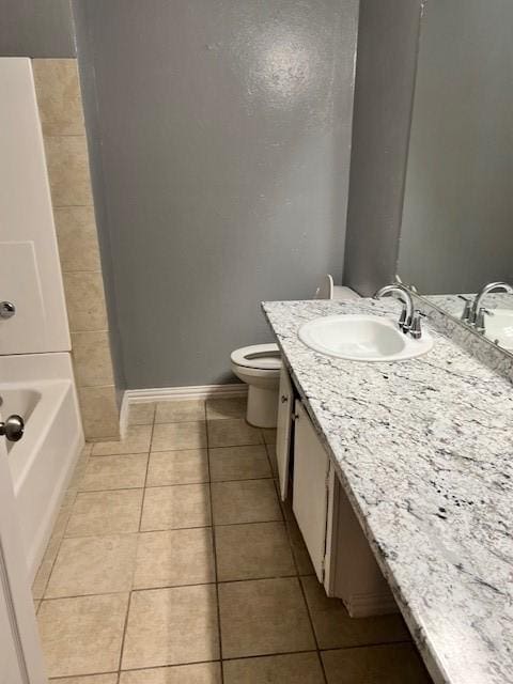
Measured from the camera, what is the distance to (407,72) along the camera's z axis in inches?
80.0

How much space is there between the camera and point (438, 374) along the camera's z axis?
1.46 meters

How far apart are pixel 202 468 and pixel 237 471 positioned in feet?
0.59

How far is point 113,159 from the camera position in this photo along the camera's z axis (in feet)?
8.58

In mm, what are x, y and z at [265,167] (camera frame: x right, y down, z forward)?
(51, -973, 2738)

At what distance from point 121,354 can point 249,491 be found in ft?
3.97

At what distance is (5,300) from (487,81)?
2.11 m

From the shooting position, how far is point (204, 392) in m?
3.15

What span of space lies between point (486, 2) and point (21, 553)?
1951mm

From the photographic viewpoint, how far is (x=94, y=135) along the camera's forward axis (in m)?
2.45

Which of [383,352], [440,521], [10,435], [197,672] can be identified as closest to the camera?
[440,521]

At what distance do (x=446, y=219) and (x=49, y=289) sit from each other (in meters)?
1.74

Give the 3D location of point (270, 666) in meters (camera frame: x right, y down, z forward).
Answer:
(0.04, 0.96, 1.46)

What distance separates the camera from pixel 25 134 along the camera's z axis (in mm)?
2088

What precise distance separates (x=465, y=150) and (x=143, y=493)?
1.90m

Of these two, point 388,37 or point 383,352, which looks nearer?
point 383,352

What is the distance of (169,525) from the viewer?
2.05 m

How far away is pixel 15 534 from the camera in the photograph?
1087 mm

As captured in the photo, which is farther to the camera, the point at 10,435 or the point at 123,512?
the point at 123,512

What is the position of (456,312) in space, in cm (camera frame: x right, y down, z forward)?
(69, -10, 170)

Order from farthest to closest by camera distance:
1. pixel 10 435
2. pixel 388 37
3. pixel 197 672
1. pixel 388 37
2. pixel 197 672
3. pixel 10 435

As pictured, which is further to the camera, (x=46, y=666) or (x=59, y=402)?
(x=59, y=402)

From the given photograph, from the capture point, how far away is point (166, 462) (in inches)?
98.6
